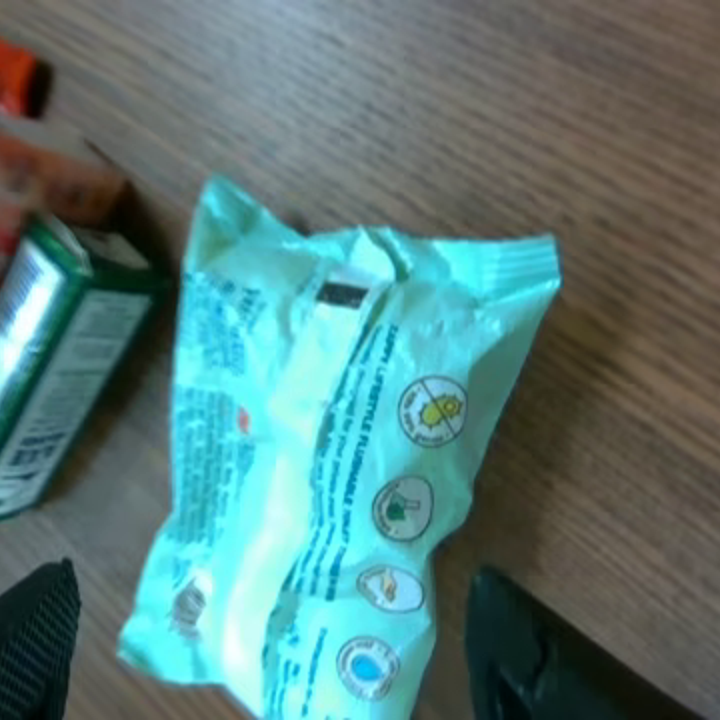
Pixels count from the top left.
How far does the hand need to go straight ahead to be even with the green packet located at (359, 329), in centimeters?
4.1 centimeters
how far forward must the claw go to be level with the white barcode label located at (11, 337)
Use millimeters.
79 millimeters
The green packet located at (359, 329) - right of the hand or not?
Yes
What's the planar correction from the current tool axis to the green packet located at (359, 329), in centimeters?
Right: 1.7 centimeters, up: 2.6 centimeters
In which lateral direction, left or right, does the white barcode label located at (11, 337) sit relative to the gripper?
Left
